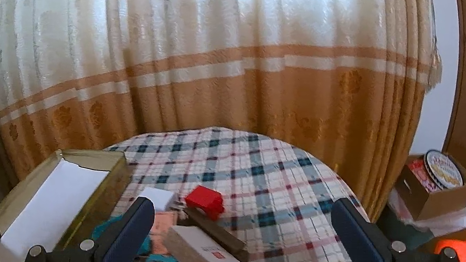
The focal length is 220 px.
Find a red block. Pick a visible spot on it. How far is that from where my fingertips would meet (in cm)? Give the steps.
Where the fingertips would meet: at (243, 196), depth ≈ 12.9 cm
Red block: at (203, 198), depth ≈ 26.0 cm
Ahead = object depth - fingertip depth = 26.0 - 12.9 = 13.1 cm
Right of the fingertips ≈ -4.9 cm
Down from the fingertips ≈ 4.0 cm
Total distance = sqrt(ahead^2 + right^2 + down^2) = sqrt(13.1^2 + (-4.9)^2 + 4.0^2) = 14.5 cm
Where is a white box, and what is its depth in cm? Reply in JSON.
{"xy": [203, 258], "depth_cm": 16.7}
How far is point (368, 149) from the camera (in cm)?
59.5
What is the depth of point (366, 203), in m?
0.689
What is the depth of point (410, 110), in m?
0.528
